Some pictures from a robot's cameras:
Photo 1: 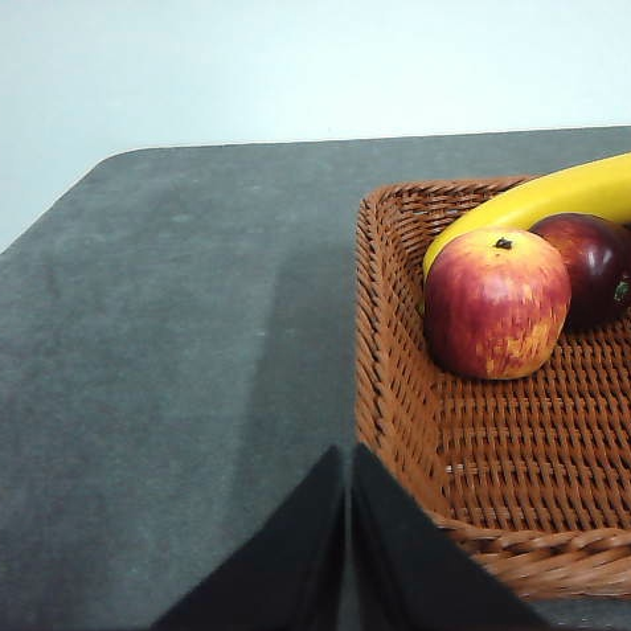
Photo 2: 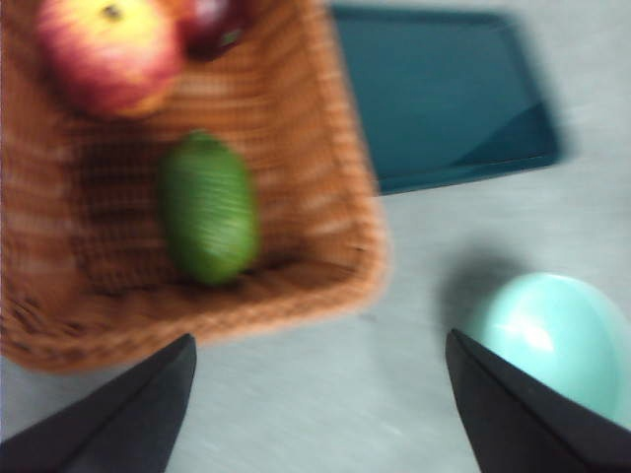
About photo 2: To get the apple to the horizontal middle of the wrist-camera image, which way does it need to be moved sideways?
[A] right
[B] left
[A] right
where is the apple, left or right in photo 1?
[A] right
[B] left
[A] right
